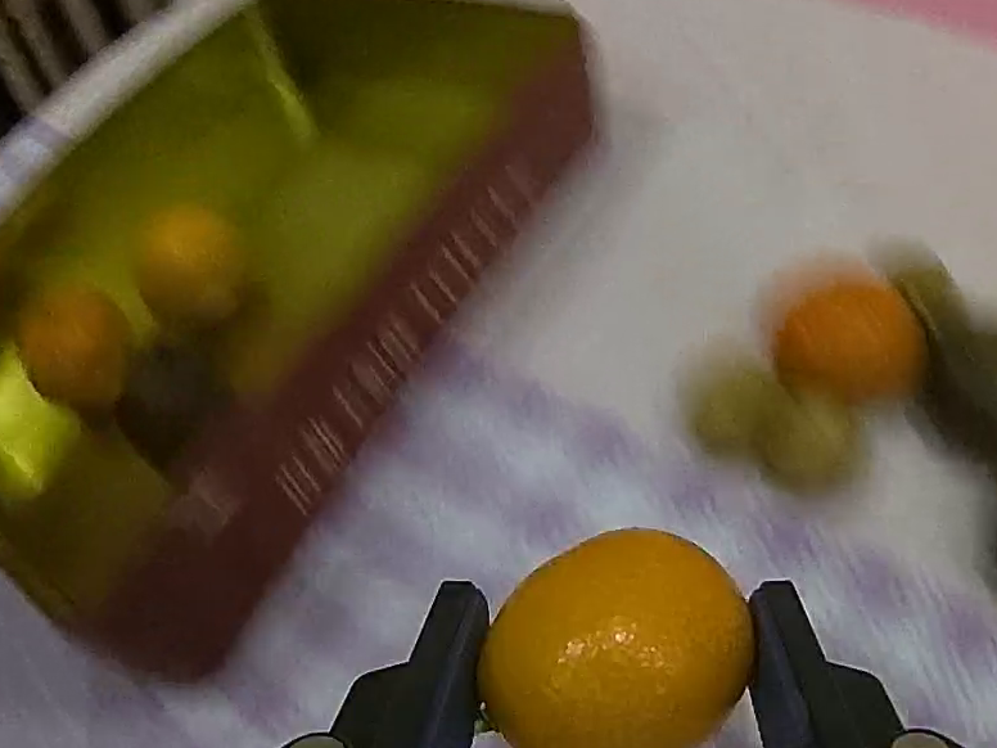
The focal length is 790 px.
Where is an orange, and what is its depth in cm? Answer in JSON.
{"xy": [617, 656], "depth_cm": 10.1}
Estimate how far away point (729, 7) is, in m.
0.325
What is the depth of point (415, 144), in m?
0.282
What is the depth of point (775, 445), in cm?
18.1
